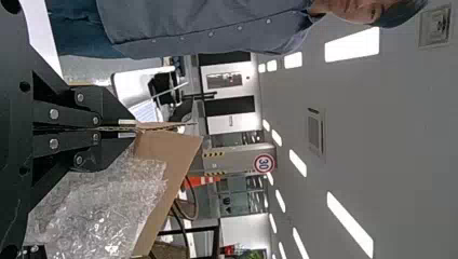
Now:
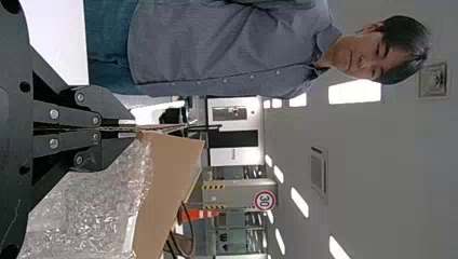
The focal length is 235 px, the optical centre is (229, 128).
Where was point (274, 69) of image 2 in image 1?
[264, 18]
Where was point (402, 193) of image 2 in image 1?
[398, 146]
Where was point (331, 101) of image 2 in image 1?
[327, 59]
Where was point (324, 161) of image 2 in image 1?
[321, 121]
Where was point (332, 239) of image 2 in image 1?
[329, 194]
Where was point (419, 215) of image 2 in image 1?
[414, 165]
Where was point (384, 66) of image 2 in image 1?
[385, 4]
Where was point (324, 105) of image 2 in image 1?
[320, 63]
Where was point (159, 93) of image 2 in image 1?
[141, 54]
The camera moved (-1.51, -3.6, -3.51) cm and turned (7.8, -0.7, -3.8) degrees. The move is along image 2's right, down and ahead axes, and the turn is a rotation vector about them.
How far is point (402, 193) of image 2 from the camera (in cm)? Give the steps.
In image 1: (398, 146)
Lens distortion: small
Without the rotation = (398, 146) rotated by (-7.8, 0.7, 3.8) degrees = (404, 191)
Shift in x = 404 − 402 = 2 px, too small to triangulate
Estimated depth ≈ 218.2 cm
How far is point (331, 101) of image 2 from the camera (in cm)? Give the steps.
In image 1: (327, 59)
Lens distortion: small
Without the rotation = (327, 59) rotated by (-7.8, 0.7, 3.8) degrees = (331, 99)
Shift in y = 99 − 101 = -2 px, too small to triangulate
Estimated depth ≈ 352.1 cm
